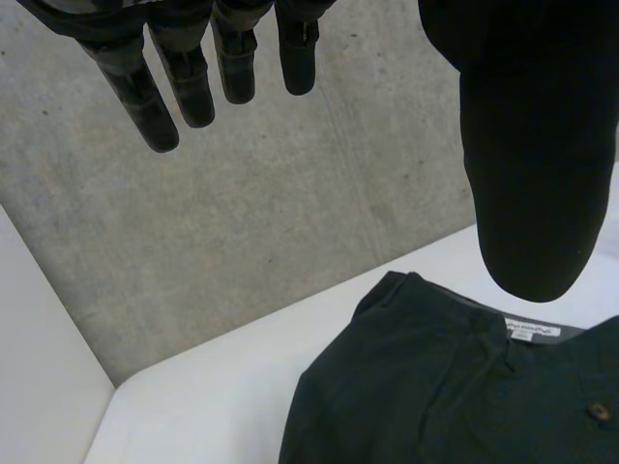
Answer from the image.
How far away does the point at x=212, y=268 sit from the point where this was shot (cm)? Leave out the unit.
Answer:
70.0
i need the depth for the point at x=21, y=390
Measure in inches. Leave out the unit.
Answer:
18.9
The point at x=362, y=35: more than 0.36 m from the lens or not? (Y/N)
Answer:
Y.
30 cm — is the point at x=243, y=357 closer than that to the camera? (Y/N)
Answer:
N.
